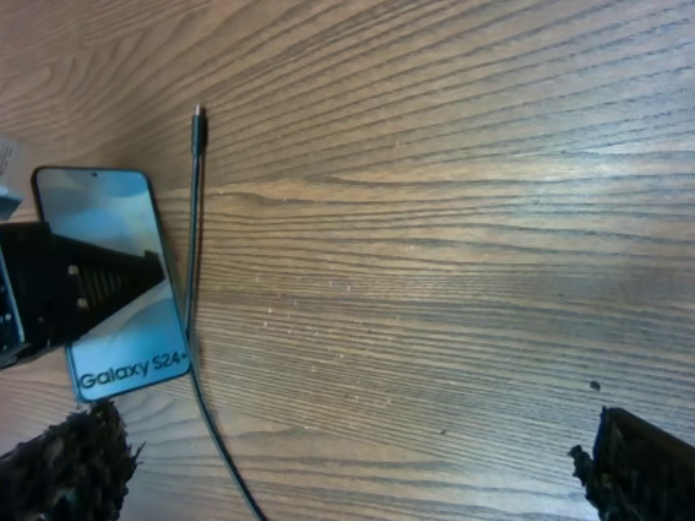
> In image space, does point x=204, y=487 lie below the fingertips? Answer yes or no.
yes
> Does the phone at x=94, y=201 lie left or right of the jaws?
left
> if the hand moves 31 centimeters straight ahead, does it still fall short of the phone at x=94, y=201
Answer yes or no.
no
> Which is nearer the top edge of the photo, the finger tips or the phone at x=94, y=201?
the phone at x=94, y=201
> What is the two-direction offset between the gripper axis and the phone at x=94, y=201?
left 19.1 centimeters, down 2.7 centimeters
